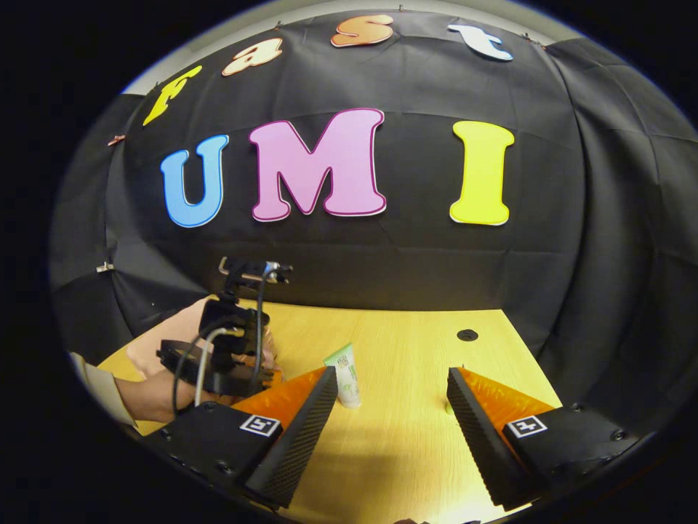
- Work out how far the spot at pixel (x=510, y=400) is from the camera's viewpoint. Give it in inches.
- That's 2.9in.
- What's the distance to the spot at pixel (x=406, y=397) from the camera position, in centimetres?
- Somewhere near 35.0cm.
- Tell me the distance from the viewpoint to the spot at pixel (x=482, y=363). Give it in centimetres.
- Somewhere near 40.1cm.
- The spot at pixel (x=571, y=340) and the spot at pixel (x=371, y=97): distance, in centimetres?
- Roughly 101.2cm.
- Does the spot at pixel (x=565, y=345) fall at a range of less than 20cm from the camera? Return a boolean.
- false
